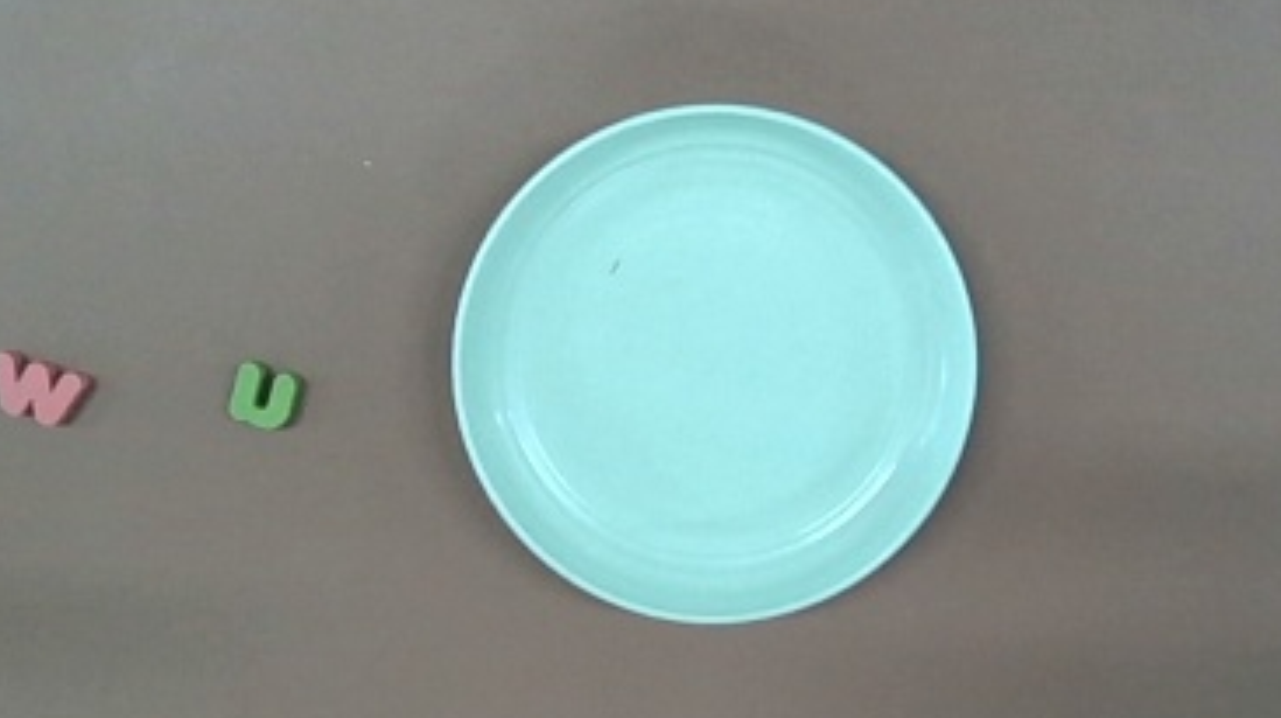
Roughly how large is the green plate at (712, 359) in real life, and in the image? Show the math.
Real size ≈ 20.0 cm
Edge pixels: (449, 366), (978, 366)
Apparent size = 978 - 449 = 529 px
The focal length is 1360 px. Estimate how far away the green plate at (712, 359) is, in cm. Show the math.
Depth = focal length * real size / apparent size = 1360 * 20.0 / 529 = 51.4 cm
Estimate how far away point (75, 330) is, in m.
0.538
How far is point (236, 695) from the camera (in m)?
0.574
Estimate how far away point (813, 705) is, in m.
0.572
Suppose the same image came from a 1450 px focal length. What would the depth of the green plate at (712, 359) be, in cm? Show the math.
Depth = focal length * real size / apparent size = 1450 * 20.0 / 529 = 54.8 cm
